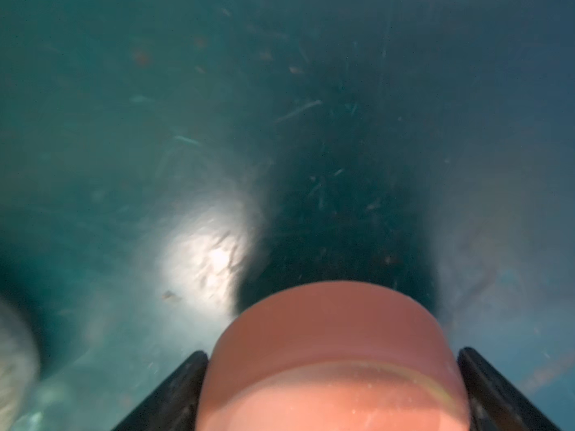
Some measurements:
- Exercise: find the lateral displacement from the fingertips to the orange lid. Measure in meters.
- Right 0.002 m
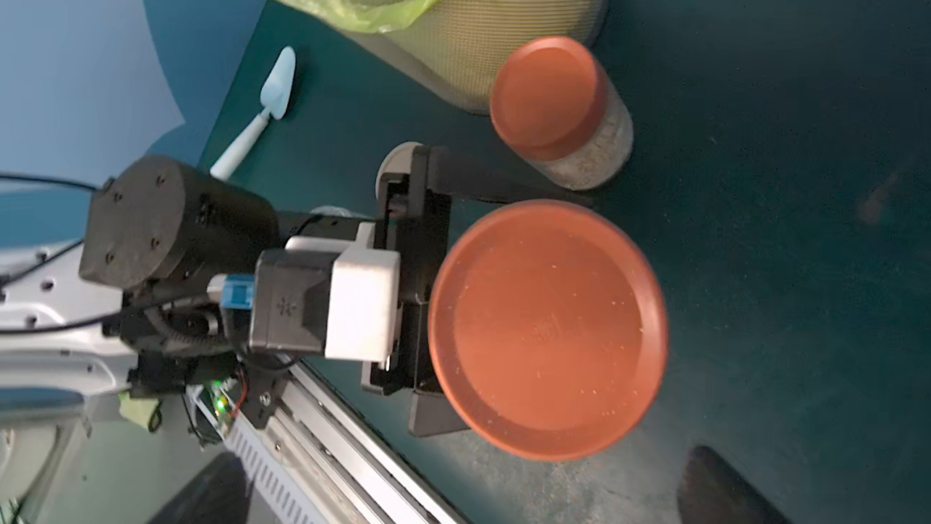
- Exercise: find the lateral displacement from the fingertips to the lid at (x=548, y=312). Measure in meters.
- Right 0.031 m
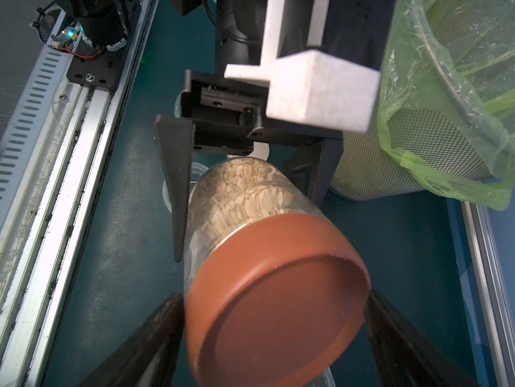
- Exercise: find the lateral displacement from the fingertips to the lid at (x=279, y=288). Measure in meters.
- Right 0.003 m
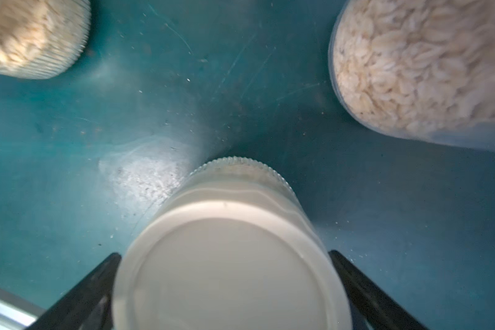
- Exercise: find the lateral displacement from the fingertips to the jar at (x=422, y=42). Measure in meters.
- Right 0.064 m
